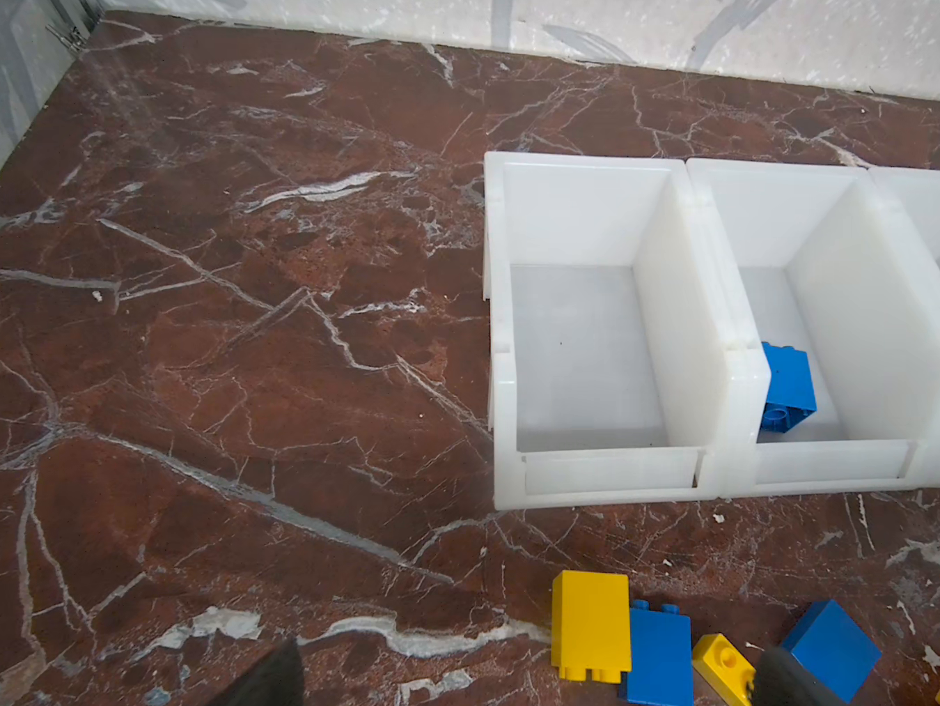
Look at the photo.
Question: Tracing a straight line with your finger from the blue lego at x=826, y=642 toward the blue brick at x=659, y=682, do you move left or right?
Answer: left

Question: If we cropped this photo down to only its left half, would the blue lego at x=826, y=642 still be in it?
Answer: no

